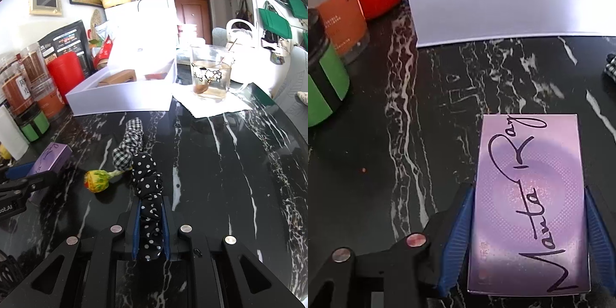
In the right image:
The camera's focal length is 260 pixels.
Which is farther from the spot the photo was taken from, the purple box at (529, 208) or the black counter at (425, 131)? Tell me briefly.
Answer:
It's the black counter.
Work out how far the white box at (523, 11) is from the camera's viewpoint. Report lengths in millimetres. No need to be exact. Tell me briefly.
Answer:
Roughly 206 mm from the viewpoint.
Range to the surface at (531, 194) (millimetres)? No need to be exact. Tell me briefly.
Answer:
The surface at (531, 194) sits about 113 mm away.
